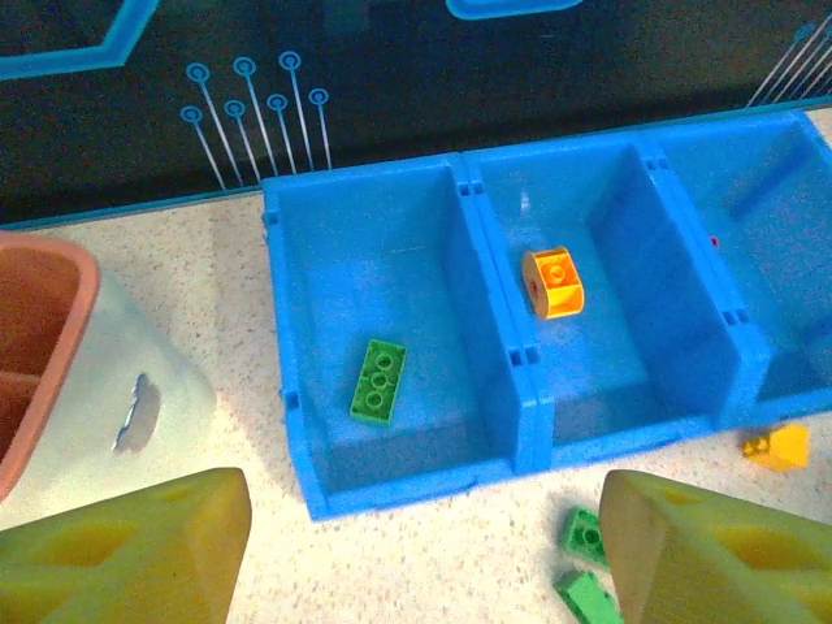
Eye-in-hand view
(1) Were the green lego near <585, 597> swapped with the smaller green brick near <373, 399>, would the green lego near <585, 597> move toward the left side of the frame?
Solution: yes
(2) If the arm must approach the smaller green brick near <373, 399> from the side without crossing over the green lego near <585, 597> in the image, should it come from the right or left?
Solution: left
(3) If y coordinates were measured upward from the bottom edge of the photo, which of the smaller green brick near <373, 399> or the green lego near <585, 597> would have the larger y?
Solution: the smaller green brick
